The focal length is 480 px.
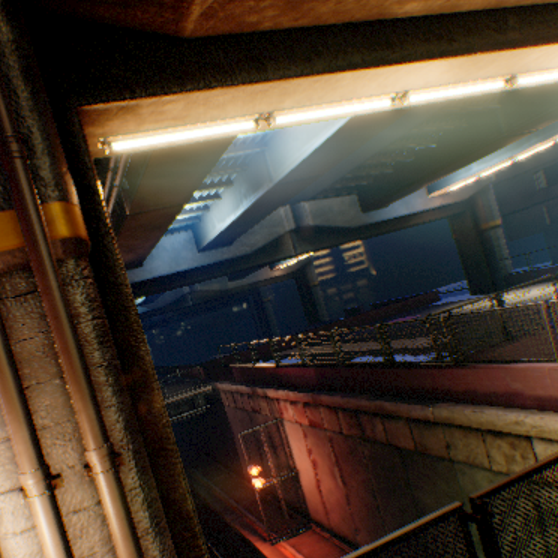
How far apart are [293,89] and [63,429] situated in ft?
17.1

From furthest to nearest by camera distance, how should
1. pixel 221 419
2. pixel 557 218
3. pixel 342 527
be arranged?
1. pixel 557 218
2. pixel 221 419
3. pixel 342 527

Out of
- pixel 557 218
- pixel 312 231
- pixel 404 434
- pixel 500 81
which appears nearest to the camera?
pixel 500 81

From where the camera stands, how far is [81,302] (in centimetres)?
418

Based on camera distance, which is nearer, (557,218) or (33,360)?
(33,360)

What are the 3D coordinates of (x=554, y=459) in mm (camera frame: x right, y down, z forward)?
(2853, 1928, 5314)

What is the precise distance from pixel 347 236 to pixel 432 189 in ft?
20.8

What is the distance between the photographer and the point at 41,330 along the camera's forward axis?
13.1ft

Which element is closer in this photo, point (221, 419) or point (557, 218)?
point (221, 419)

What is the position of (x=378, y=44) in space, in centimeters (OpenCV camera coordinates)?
(129, -314, 718)

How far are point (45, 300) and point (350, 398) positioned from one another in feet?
41.7

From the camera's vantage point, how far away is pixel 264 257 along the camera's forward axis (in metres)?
30.4

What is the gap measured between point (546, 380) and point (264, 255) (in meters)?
21.8

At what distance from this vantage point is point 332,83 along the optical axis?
23.2 ft

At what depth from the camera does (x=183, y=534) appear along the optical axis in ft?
16.1

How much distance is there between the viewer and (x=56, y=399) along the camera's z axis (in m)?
3.93

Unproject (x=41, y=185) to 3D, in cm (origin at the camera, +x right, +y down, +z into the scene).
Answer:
(-211, -82, 410)

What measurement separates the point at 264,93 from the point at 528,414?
310 inches

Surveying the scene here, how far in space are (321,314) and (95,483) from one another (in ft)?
187

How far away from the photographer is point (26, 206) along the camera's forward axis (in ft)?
12.4

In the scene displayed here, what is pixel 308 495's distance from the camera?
20.3 m

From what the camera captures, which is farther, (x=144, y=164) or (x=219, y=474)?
(x=219, y=474)

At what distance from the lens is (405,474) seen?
13.9 meters
